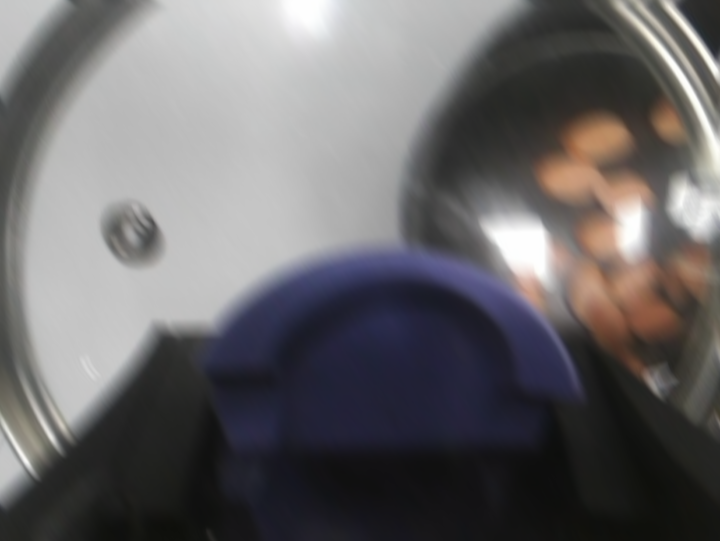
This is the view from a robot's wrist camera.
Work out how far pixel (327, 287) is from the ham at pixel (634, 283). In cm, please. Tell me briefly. Somewhere around 22.7 centimeters.
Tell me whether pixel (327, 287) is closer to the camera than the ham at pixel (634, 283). yes
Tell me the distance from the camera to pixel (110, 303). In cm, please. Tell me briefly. 27.1 centimeters.
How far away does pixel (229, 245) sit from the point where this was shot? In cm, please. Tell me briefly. Around 27.0 centimeters.
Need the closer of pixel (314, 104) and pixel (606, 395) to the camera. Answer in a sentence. It looks like pixel (606, 395) is nearer.
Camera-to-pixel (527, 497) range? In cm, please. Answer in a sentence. I'd estimate 9.9 centimeters.
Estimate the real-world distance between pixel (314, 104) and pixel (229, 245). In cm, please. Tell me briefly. Around 6.8 centimeters, point to point.
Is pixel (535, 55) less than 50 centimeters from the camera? yes
